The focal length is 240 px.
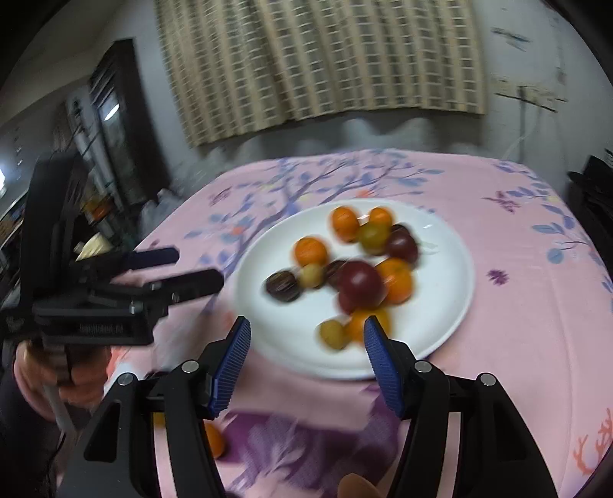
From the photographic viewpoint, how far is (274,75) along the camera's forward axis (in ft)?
2.24

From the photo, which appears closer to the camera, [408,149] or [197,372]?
[197,372]

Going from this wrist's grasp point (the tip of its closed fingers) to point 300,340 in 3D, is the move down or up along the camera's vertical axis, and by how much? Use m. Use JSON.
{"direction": "down", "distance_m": 0.037}

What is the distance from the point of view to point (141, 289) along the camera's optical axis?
3.93 inches

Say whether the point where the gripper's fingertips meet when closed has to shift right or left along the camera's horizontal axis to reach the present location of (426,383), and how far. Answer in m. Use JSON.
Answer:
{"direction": "right", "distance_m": 0.039}

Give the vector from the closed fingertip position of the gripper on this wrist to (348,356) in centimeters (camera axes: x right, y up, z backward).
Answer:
(3.2, -4.2, -5.3)

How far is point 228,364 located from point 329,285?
0.18m

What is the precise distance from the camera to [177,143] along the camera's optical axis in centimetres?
120.8

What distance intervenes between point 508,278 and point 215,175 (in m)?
1.38

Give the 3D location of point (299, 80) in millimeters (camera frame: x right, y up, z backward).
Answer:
(-30, 654, -671)

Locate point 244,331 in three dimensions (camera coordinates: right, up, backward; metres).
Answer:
(-0.030, -0.033, -0.105)

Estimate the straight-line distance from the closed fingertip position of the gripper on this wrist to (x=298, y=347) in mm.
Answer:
84

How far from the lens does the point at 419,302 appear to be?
209 millimetres

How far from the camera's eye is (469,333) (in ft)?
0.56

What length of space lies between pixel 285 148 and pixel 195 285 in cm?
106.6

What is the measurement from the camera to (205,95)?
2.792ft

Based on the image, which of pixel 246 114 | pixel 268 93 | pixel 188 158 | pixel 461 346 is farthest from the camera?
pixel 188 158

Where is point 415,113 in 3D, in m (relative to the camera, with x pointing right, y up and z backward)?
(0.428, 0.587, -0.732)

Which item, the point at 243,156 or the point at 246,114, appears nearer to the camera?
the point at 246,114

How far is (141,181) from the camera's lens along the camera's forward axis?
121.5cm

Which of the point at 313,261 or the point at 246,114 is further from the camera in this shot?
the point at 246,114

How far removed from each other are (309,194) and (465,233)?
0.28 meters

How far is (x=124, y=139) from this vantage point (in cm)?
102.8

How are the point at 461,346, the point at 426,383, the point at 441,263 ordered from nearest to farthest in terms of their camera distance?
1. the point at 426,383
2. the point at 461,346
3. the point at 441,263

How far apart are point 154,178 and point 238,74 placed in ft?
3.18

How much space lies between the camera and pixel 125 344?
79mm

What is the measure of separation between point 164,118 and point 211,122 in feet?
1.73
